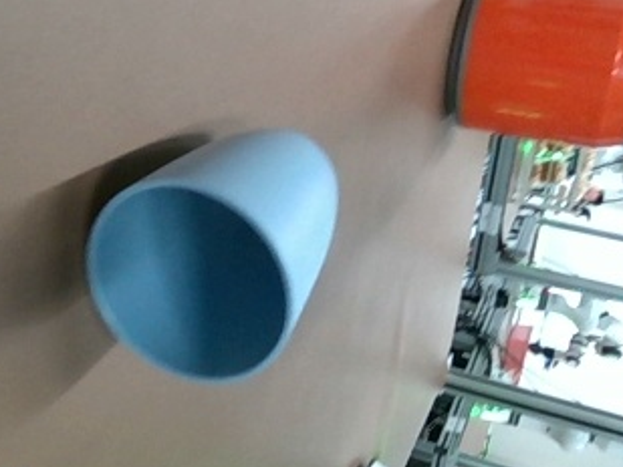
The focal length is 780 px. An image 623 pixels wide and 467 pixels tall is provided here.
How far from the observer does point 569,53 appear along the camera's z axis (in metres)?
0.835

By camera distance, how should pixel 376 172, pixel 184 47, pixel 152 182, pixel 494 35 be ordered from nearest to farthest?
pixel 152 182
pixel 184 47
pixel 376 172
pixel 494 35

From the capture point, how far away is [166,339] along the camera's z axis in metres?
0.296

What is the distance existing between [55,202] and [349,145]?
335 mm

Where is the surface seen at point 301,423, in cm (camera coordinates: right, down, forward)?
(-0.8, 14.8, 60.9)

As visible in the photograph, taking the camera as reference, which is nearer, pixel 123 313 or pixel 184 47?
pixel 123 313

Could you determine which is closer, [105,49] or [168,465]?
[105,49]

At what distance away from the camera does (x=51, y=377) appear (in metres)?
0.272

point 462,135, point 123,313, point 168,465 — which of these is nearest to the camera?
point 123,313

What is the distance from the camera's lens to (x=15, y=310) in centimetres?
24.5

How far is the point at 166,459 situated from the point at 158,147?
162 millimetres

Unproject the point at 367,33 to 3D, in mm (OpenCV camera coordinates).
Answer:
(39, -141, 549)

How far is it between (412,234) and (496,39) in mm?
234

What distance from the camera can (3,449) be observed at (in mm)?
255

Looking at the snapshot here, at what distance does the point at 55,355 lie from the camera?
0.272 meters

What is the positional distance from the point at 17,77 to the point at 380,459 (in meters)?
0.881

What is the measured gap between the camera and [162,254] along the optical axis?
0.306 m

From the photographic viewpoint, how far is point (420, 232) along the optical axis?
0.925 metres

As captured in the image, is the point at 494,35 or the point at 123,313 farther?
the point at 494,35

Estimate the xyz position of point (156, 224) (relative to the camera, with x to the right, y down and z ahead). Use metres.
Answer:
(-0.059, -0.003, 0.298)

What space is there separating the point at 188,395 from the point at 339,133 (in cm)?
22.4

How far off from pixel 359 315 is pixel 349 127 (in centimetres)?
22.6

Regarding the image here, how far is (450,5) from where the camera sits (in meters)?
0.812
